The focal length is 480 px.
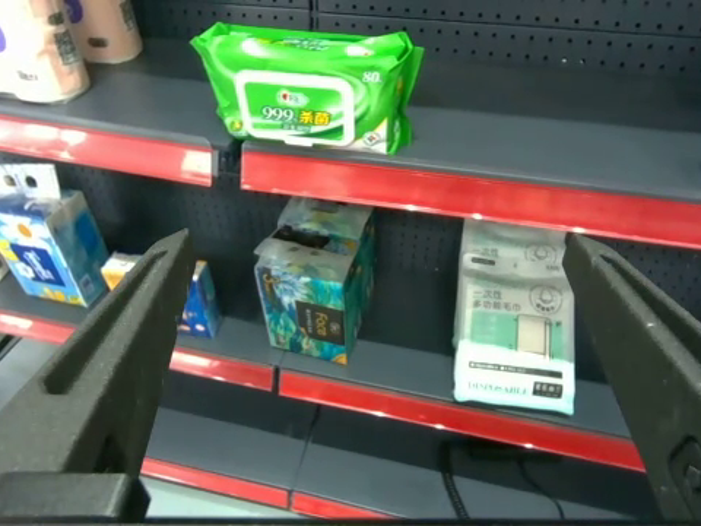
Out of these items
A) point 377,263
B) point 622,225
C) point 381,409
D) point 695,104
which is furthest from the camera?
point 377,263

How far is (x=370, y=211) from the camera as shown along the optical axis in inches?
29.11

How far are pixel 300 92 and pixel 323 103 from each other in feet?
0.074

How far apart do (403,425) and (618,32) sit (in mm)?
813

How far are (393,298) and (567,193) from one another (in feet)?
1.471

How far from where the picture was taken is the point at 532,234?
0.782 meters

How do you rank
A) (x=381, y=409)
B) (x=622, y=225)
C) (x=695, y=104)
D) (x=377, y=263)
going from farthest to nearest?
1. (x=377, y=263)
2. (x=381, y=409)
3. (x=695, y=104)
4. (x=622, y=225)

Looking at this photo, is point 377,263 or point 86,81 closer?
point 86,81

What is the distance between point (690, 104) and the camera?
1.868 ft

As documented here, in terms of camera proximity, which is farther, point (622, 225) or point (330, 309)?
point (330, 309)

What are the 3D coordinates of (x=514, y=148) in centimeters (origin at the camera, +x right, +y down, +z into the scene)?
(16.7, -11.6, 48.6)

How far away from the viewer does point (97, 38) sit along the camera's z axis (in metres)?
0.617

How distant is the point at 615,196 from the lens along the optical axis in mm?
433

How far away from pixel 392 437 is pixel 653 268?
0.600m

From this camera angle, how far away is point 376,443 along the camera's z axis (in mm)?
1013

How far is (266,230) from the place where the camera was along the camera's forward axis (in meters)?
0.894

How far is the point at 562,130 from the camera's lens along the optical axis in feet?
1.714

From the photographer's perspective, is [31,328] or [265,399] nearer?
[31,328]

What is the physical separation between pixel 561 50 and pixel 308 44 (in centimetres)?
37.8

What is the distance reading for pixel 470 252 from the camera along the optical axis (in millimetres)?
772

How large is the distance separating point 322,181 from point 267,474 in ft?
2.318

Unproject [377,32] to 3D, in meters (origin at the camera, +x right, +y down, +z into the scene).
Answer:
(0.038, -0.315, 0.660)

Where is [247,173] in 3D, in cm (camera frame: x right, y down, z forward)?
(-10.4, -9.1, 48.9)
